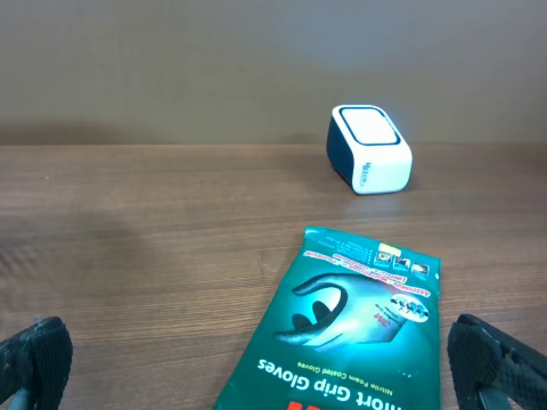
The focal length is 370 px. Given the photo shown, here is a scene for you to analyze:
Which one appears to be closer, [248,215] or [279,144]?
[248,215]

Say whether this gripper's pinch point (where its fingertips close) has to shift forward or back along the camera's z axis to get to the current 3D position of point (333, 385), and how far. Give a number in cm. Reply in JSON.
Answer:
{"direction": "forward", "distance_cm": 14.5}

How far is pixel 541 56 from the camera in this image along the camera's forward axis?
2.112ft

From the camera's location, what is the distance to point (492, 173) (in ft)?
1.983

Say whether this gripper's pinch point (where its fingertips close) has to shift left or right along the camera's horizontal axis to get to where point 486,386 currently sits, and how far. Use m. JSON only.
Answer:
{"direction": "right", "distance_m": 0.049}

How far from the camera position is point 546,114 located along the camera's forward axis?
2.337 ft

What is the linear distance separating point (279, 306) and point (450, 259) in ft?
0.701

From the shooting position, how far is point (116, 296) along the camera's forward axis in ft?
1.027

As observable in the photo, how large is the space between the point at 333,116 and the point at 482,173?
274 mm

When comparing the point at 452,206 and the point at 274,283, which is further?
the point at 452,206

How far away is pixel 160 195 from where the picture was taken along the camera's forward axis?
18.04 inches

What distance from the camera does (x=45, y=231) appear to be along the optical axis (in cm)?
37.7

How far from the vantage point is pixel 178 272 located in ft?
1.130

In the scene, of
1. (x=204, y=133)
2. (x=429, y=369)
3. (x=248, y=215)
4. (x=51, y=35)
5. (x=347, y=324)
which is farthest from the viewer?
(x=204, y=133)

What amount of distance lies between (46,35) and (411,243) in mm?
533

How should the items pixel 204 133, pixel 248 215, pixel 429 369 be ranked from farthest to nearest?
pixel 204 133, pixel 248 215, pixel 429 369

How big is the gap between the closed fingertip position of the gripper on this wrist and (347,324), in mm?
204

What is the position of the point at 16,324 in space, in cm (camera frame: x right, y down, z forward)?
(-20.0, 9.3, 27.9)

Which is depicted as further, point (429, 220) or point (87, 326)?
point (429, 220)

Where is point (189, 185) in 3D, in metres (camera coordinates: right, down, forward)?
(-0.110, -0.026, 0.484)

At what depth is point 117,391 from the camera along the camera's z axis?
0.243 meters

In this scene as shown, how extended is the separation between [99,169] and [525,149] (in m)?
0.755

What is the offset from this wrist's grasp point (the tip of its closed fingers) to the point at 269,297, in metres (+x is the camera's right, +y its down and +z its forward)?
(0.000, 0.048, 0.232)

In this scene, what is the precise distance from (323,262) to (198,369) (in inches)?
5.69

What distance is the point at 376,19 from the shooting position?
55.5cm

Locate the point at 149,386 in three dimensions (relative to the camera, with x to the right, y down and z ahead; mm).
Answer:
(-84, 124, 248)

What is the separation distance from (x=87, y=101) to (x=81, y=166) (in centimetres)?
10.5
